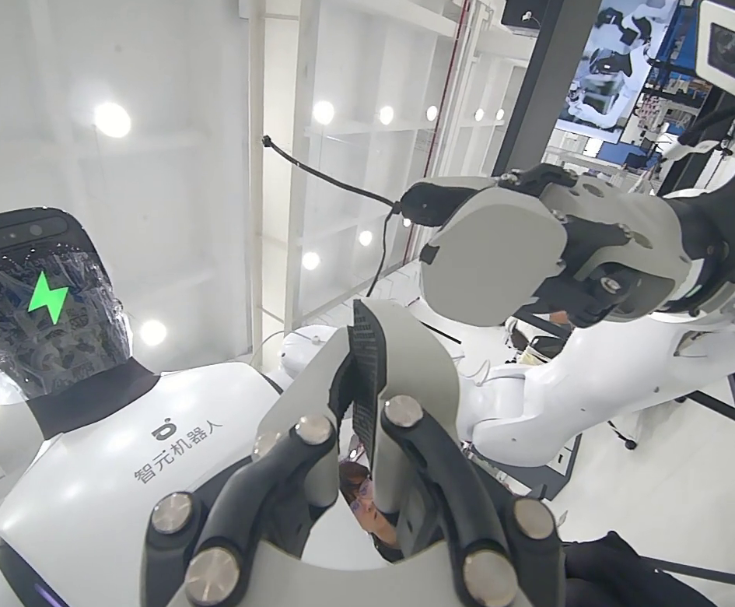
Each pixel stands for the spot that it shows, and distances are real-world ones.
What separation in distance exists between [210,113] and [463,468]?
11.160ft

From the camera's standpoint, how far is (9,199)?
2.254 meters

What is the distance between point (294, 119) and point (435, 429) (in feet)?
10.216

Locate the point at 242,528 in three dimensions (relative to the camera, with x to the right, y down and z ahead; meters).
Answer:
(-0.022, 0.039, 0.065)

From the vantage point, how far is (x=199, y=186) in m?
3.068

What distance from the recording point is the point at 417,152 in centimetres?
463.9

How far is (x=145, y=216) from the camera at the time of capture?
2.844 metres

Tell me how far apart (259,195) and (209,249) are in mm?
690

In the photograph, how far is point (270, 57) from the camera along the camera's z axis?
2.661 metres

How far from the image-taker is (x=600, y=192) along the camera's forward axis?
0.172m

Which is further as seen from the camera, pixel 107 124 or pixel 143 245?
pixel 143 245

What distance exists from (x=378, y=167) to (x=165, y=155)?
2260mm

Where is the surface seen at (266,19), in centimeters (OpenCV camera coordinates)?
(-71.7, -199.4, 254.9)

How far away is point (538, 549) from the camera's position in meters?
0.063

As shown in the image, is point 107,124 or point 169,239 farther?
point 169,239

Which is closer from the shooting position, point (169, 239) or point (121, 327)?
point (121, 327)

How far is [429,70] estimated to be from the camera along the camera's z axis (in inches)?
160.59
